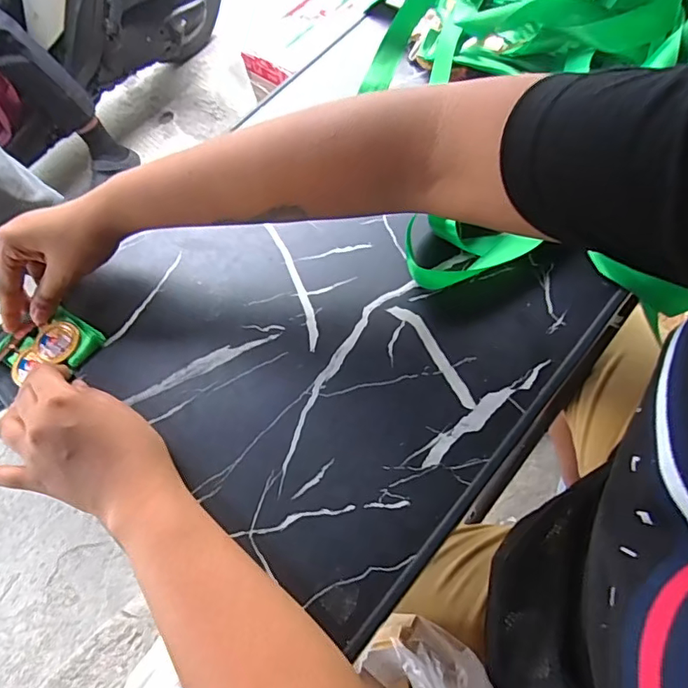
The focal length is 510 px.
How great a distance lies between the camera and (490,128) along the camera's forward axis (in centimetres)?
26.4

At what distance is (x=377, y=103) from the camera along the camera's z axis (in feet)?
0.951

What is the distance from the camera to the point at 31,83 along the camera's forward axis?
4.347 feet

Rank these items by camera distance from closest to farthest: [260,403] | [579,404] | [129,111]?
[260,403] < [579,404] < [129,111]

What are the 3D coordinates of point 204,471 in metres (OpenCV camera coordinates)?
(-0.099, 0.091, 0.363)

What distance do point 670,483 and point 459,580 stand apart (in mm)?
317

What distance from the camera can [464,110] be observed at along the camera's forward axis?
27.4 cm

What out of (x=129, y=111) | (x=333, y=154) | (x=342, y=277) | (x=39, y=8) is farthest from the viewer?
(x=129, y=111)

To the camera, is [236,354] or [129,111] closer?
[236,354]

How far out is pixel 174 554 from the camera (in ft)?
0.968

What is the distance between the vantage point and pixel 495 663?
14.82 inches

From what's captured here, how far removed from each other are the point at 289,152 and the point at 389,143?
0.063m

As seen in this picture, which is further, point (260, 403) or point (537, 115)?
point (260, 403)

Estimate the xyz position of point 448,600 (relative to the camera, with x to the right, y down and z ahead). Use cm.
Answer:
(10.2, 24.9, 49.5)

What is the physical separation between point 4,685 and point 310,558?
0.989 meters

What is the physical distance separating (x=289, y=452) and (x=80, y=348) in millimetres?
202

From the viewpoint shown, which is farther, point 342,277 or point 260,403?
point 342,277

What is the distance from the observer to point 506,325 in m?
0.381

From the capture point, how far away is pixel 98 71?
153.9 cm

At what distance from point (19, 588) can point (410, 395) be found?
1.065 m

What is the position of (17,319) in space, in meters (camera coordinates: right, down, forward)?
(-0.275, -0.021, 0.429)

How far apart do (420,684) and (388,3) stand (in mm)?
666

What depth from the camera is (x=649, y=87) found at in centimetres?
21.6
